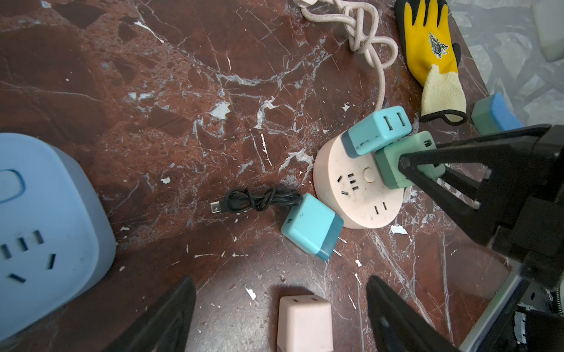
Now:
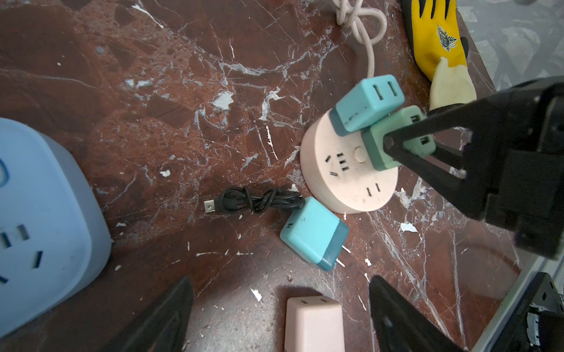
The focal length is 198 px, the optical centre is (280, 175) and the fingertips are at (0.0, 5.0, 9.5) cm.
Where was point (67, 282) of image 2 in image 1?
[77, 282]
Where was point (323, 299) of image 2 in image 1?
[314, 298]
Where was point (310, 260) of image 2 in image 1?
[309, 251]
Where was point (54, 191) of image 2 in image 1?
[65, 200]
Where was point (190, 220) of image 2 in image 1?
[188, 224]
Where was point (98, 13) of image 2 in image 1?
[103, 31]
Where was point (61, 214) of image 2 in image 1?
[72, 220]
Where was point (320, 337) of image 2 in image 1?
[310, 333]
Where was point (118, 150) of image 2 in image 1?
[122, 159]
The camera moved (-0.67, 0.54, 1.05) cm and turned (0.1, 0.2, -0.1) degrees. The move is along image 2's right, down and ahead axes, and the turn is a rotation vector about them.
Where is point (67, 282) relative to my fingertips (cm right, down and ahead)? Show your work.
In image 1: (77, 282)
Lens distortion: small
Without the rotation = (77, 282) rotated by (-0.1, -0.2, 0.1) degrees = (75, 282)
Parallax in x = 75 - 67 = 8 px, too small to triangulate
Depth ≈ 9.7 cm
Right of the camera ≈ -10.5 cm
Down from the camera ≈ 5.0 cm
Offset = (right, down, depth) - fingertips = (-10.5, 5.0, 9.7) - (0.0, 5.0, 9.5) = (-10.5, 0.0, 0.2) cm
Between the fingers? no
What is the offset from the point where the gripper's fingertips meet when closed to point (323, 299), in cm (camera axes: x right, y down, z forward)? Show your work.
In image 1: (314, 298)
Lens distortion: small
Without the rotation = (314, 298) rotated by (-0.1, -0.2, 0.1) degrees = (313, 298)
Parallax in x = 313 - 323 = -10 px
Pixels from centre = 313 - 280 = 33 px
Depth = (focal length × move right - pixels from centre × move ahead) / parallax = (198 × (-0.67) - 33 × 1.05) / (-10) = (-132.66 - 34.65) / (-10) = -167.31 / (-10) = 16.7 cm
Right of the camera ≈ 3.7 cm
Down from the camera ≈ 9.8 cm
Offset = (right, down, depth) - fingertips = (3.7, 9.8, 16.7) - (0.0, 5.0, 9.5) = (3.7, 4.8, 7.2) cm
Between the fingers? no
